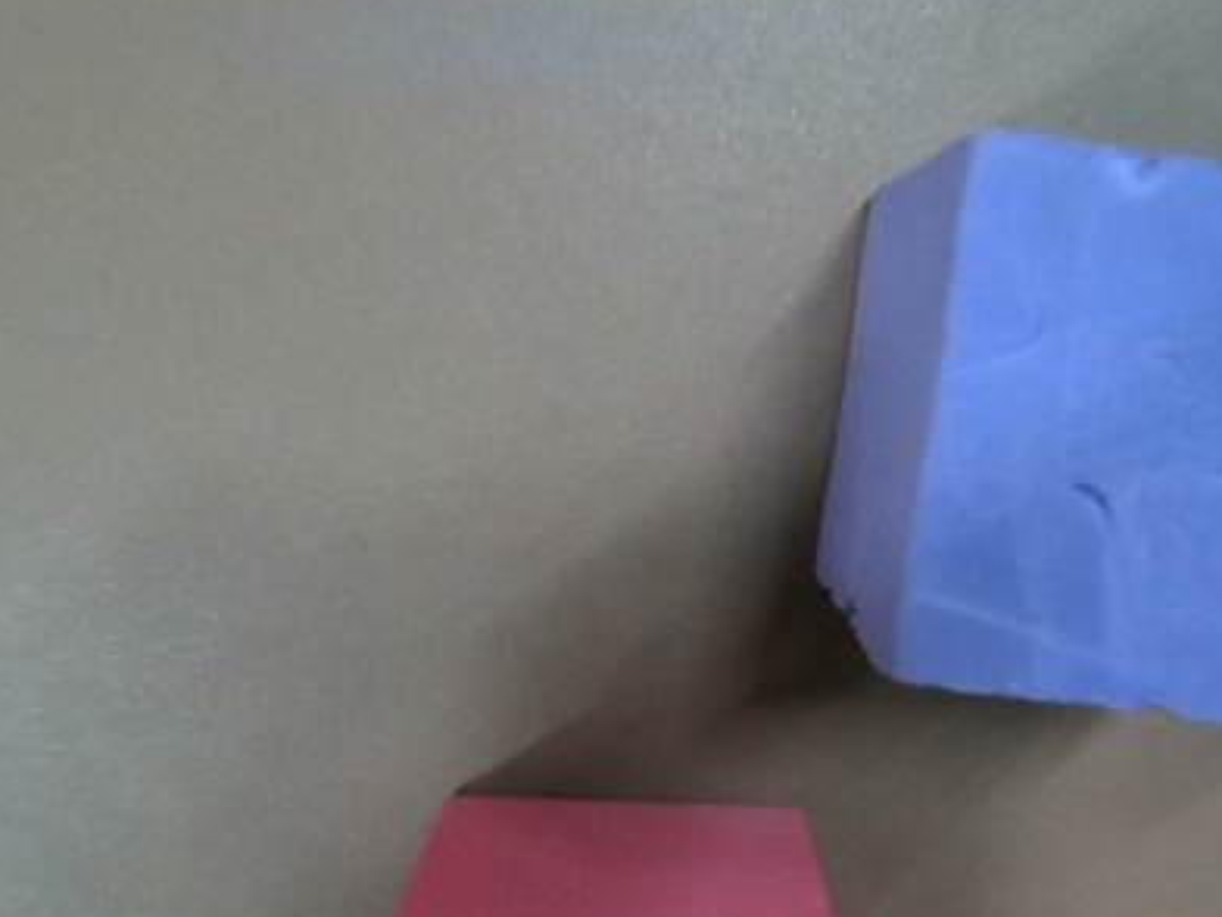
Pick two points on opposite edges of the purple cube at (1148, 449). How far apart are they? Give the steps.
Real size ≈ 5.9 cm
Endpoints: (1109, 706), (1193, 157)
Size in the image = sqrt((1193 - 1109)^2 + (706 - 157)^2) = 555 px
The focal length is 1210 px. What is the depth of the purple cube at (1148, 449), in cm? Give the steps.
Depth = focal length * real size / size in the image = 1210 * 5.9 / 555 = 12.9 cm
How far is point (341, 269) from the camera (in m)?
0.18
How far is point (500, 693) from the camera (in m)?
0.19
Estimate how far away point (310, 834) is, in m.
0.20
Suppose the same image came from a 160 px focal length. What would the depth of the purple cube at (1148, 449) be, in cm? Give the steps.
Depth = focal length * real size / size in the image = 160 * 5.9 / 555 = 1.7 cm
